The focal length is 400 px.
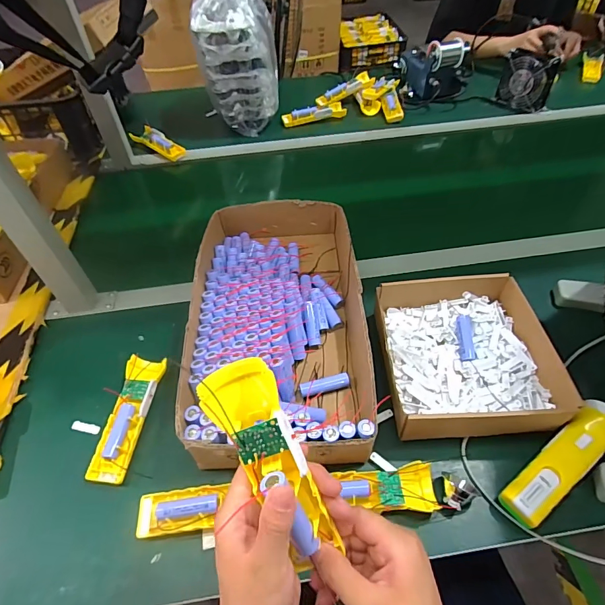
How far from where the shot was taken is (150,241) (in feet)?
3.48

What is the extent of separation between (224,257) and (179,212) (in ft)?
1.73

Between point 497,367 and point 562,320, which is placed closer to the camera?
point 497,367

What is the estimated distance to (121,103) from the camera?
1140mm

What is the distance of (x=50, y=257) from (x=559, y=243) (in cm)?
80.0

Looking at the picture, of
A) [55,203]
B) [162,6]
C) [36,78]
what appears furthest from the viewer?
[162,6]

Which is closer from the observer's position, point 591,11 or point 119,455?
point 119,455

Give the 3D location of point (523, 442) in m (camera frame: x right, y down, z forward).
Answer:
(0.267, 0.170, 0.479)

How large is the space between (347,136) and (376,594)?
1.01 metres

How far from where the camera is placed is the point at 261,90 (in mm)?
961

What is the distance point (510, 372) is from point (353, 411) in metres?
0.21

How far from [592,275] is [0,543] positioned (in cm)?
85.2

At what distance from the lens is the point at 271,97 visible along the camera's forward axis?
993mm

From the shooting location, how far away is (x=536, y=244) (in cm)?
71.3

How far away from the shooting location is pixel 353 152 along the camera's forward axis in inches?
48.28

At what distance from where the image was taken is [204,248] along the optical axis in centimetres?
60.9

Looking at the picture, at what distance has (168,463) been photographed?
1.642 ft

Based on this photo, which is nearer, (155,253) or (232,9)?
(232,9)

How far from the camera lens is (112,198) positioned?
3.183 ft

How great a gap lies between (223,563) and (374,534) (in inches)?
4.25

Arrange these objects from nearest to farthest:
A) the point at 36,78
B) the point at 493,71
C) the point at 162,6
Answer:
the point at 36,78 < the point at 493,71 < the point at 162,6

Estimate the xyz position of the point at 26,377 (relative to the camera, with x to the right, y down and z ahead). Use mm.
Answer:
(-392, 106, 562)

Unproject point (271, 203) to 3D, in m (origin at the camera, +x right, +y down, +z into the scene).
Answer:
(-0.055, -0.174, 0.697)
